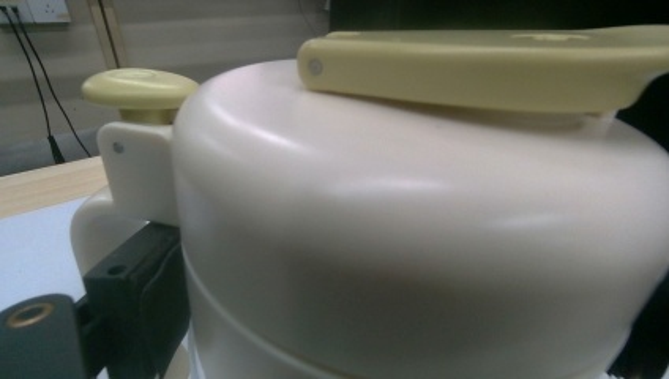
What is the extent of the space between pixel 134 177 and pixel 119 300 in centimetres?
3.0

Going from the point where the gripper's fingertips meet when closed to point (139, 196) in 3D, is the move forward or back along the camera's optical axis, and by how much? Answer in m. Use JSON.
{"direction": "back", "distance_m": 0.033}

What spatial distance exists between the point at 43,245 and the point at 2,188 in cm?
12.5

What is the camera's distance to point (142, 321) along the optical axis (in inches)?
2.49

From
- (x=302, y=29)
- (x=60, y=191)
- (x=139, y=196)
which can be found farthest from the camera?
(x=302, y=29)

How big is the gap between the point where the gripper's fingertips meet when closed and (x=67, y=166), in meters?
0.34

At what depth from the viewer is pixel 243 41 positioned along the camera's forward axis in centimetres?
135.0

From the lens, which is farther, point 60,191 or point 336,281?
point 60,191

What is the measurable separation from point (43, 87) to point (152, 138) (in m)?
1.31

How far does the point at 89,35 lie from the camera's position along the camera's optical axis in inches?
41.62

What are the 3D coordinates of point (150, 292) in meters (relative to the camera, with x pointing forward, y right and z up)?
(0.065, -0.035, -0.020)

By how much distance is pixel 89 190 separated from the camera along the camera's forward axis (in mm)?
301

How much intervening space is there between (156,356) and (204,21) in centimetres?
141.2

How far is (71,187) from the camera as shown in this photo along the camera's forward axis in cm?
30.3

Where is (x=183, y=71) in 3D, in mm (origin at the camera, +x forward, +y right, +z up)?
(1285, -569, 445)

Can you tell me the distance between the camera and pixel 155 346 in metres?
0.07

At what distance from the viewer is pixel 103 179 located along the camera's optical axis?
0.32 m

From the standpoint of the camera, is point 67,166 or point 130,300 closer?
point 130,300

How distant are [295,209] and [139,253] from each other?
42 millimetres

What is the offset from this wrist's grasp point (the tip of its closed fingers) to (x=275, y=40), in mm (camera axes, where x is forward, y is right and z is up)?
(1304, -256, 628)

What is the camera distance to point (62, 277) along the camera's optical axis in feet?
0.66

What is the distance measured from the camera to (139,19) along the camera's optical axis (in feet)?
3.71

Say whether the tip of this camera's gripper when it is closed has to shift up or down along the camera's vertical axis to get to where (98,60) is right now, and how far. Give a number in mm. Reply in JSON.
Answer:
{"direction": "up", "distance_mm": 428}

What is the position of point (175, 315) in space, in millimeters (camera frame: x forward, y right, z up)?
(74, -34, -27)

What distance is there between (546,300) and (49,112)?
1405 mm

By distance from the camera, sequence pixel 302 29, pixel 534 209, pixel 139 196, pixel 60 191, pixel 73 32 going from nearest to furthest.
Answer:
pixel 534 209 → pixel 139 196 → pixel 60 191 → pixel 73 32 → pixel 302 29
